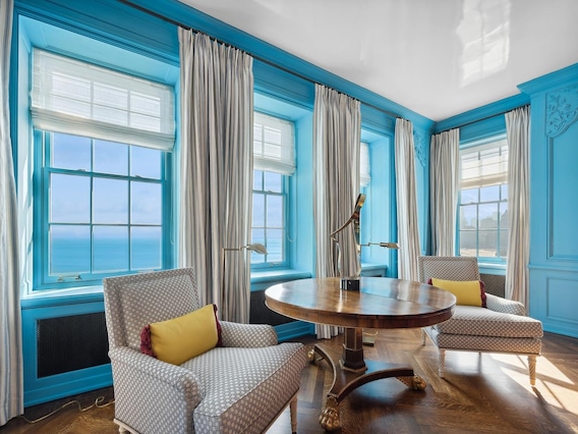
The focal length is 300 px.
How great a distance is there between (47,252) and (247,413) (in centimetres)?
199

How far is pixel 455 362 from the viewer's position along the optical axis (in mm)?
2701

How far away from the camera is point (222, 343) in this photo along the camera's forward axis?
72.1 inches

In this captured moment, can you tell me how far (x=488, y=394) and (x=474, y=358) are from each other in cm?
71

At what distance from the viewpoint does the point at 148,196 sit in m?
2.70

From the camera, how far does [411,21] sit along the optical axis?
8.58 feet

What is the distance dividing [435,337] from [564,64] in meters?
3.31

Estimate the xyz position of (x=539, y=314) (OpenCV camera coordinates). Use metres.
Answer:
(2.98, 1.16, 3.69)

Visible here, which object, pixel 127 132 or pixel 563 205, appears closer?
pixel 127 132

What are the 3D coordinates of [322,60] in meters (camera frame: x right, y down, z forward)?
(0.35, -1.65, 3.23)

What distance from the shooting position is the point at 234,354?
5.41 feet

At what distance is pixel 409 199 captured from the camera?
4404 millimetres

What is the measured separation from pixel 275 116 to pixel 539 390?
3.40m

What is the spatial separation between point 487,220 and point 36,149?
17.9 feet

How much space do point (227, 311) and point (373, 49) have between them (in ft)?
9.32

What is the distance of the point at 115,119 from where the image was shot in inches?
96.1

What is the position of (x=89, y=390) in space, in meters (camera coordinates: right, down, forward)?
(-1.41, 1.22, 2.12)

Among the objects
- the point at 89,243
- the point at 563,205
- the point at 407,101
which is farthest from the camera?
the point at 407,101

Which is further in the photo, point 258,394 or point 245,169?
point 245,169

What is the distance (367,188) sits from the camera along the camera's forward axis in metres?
4.77

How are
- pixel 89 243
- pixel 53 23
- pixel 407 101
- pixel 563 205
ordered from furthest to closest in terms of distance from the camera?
pixel 407 101, pixel 563 205, pixel 89 243, pixel 53 23

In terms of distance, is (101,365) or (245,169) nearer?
(101,365)

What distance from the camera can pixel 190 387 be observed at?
3.83 ft
